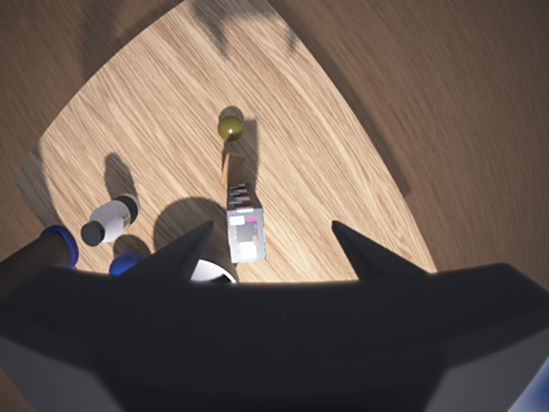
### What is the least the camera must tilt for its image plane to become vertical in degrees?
73°

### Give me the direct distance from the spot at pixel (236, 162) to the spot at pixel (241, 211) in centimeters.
10.5cm

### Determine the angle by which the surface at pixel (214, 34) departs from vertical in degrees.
90°

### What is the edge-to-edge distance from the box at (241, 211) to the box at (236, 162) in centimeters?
0.5cm

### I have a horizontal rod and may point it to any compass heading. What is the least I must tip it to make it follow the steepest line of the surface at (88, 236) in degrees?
0°

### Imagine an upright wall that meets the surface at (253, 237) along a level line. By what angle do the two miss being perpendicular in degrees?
0°

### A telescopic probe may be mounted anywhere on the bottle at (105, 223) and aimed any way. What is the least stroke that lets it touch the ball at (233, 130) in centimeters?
16.9cm

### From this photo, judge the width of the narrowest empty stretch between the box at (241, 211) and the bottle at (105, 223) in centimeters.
14.7cm

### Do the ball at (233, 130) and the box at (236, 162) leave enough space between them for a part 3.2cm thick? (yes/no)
no

